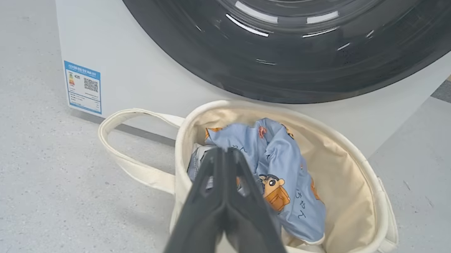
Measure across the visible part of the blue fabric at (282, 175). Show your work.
Physical size ≈ 20.6 cm
Opposite edges: (234, 123), (324, 221)
Size in pixels = √((324 - 234)² + (221 - 123)²) = 133 px
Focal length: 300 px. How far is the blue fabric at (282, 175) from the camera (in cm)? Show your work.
Depth = focal length · physical size / size in pixels = 300 · 20.6 / 133 = 46.5 cm
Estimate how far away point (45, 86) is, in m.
0.710
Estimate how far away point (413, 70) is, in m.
0.415
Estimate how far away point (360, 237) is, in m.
0.435
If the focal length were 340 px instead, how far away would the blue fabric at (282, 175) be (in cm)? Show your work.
Depth = focal length · physical size / size in pixels = 340 · 20.6 / 133 = 52.7 cm
